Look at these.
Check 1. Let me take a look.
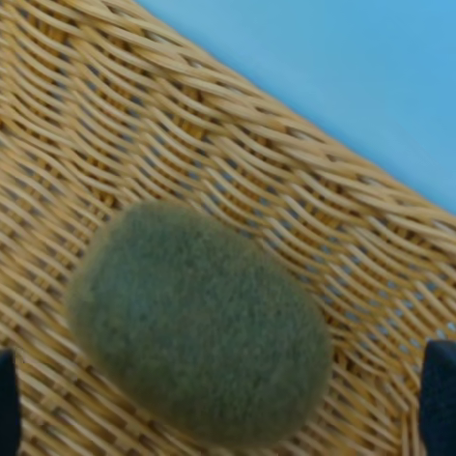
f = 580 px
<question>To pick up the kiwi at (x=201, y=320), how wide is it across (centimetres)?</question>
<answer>7.4 centimetres</answer>
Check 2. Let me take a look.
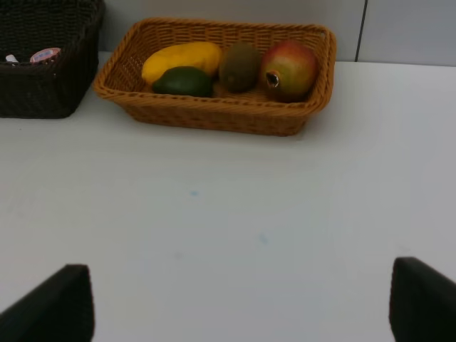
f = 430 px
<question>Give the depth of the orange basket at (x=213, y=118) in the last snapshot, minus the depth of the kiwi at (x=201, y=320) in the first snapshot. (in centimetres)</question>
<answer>39.8 centimetres</answer>
